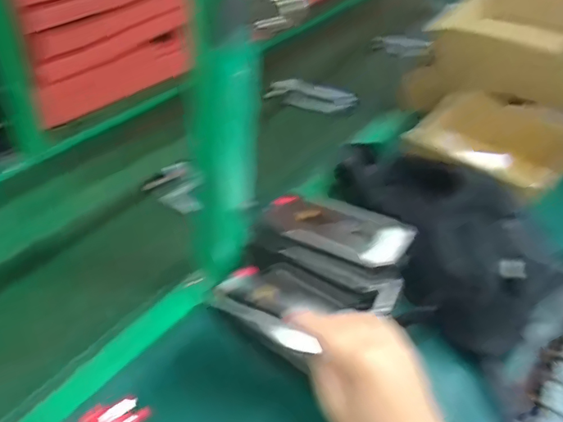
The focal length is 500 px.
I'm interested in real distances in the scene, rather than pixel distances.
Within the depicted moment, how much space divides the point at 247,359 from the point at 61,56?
0.518m

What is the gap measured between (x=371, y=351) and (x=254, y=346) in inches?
6.12

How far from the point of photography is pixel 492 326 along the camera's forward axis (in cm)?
53.8

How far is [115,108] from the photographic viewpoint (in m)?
0.757

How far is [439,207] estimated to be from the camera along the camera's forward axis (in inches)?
23.92

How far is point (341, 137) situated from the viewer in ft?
2.928

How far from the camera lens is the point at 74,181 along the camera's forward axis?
28.24 inches

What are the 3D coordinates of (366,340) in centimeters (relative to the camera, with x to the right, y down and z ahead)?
(6.7, 10.3, 40.6)

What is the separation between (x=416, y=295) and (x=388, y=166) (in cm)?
20.6

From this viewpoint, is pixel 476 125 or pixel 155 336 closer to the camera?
pixel 155 336

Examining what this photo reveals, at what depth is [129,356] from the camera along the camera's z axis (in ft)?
1.643

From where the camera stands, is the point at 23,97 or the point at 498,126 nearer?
the point at 23,97

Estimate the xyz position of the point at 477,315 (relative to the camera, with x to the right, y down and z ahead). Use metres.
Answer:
(0.201, 0.108, 0.544)

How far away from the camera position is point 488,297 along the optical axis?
0.542 meters

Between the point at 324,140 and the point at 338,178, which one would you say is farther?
the point at 324,140

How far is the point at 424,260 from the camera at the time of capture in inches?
22.14

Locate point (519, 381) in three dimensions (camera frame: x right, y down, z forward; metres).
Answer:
(0.449, 0.325, 1.003)

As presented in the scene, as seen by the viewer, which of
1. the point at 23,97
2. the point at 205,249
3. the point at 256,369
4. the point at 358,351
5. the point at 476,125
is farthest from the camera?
the point at 476,125

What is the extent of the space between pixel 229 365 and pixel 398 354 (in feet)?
0.598

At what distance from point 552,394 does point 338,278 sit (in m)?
0.756

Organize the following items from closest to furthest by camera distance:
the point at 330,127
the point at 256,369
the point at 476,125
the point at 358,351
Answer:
the point at 358,351 → the point at 256,369 → the point at 330,127 → the point at 476,125

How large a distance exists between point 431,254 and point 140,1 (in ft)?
1.723

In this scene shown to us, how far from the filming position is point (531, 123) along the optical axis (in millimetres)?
1495
